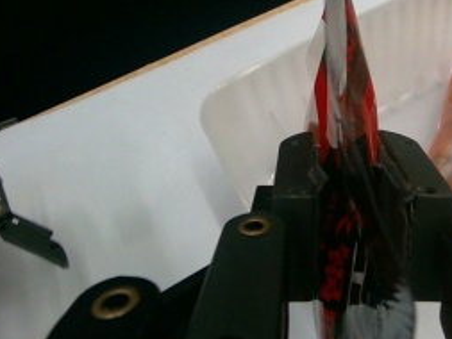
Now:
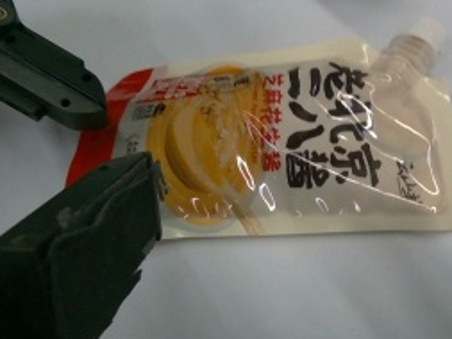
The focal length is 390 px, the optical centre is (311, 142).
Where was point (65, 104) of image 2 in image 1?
moved
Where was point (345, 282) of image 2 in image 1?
out of view
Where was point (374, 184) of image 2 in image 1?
out of view
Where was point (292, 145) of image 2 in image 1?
out of view
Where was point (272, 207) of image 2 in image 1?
out of view
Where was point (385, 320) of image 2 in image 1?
out of view
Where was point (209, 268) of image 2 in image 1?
out of view
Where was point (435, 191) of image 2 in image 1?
out of view
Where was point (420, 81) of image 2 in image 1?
out of view
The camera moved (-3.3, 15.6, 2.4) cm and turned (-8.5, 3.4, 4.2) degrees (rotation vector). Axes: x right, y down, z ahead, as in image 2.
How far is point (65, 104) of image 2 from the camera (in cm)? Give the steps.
Match in image 1: it moved, so can't triangulate
Estimated depth ≈ 13.9 cm
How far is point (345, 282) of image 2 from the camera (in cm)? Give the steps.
Match in image 1: out of view, so can't triangulate
Estimated depth ≈ 14.1 cm
